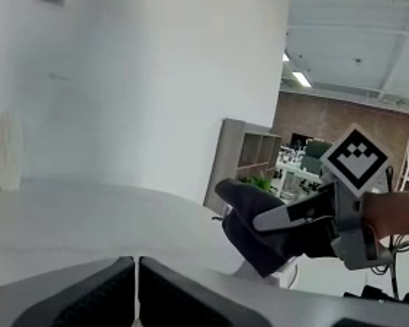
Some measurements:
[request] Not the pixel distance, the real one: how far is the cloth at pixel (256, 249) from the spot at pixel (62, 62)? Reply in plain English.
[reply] Looks like 64.8 centimeters.
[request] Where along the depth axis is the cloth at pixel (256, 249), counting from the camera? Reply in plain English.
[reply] Maybe 33.6 centimeters.
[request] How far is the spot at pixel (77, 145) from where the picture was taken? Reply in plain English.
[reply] Around 61.1 centimeters.
